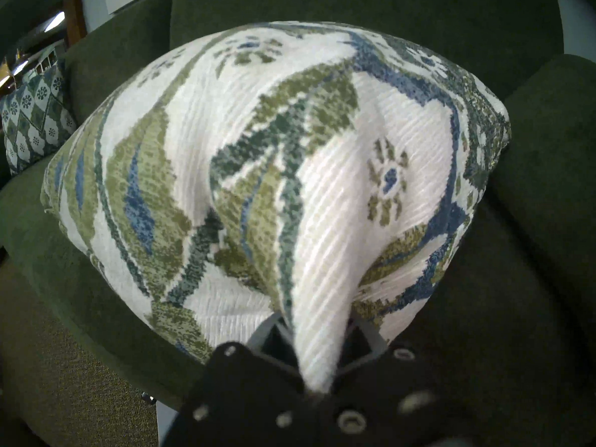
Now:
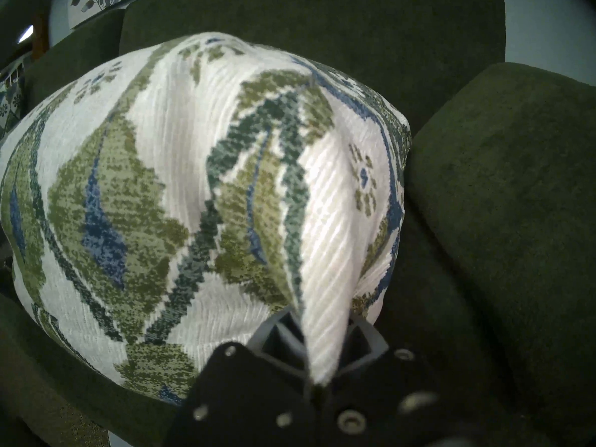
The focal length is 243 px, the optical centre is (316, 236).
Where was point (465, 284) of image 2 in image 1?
[551, 274]
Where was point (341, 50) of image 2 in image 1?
[407, 31]
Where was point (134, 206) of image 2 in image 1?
moved
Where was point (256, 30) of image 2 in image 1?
[318, 11]
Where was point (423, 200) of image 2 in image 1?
[506, 187]
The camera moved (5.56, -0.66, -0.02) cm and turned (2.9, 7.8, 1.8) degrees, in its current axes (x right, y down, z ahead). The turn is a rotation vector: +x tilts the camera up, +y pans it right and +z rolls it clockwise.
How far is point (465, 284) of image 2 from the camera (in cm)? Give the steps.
In image 1: (551, 274)
Lens distortion: too large to triangulate
Depth ≈ 23.3 cm
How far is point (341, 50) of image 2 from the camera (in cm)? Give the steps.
In image 1: (407, 31)
Lens distortion: too large to triangulate
Depth ≈ 43.9 cm
